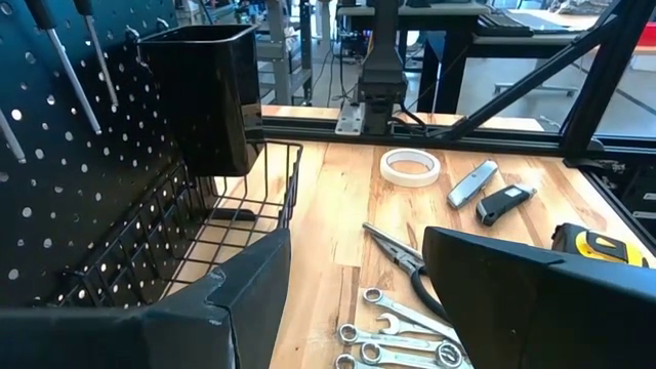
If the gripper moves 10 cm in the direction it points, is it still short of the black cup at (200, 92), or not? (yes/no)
yes
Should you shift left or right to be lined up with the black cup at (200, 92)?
Left, I think.
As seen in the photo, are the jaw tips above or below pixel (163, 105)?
The jaw tips appear below pixel (163, 105) in the photo.
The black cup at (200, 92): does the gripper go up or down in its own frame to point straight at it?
Shift up.
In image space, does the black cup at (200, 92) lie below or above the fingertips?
The black cup at (200, 92) appears above the fingertips in the shot.
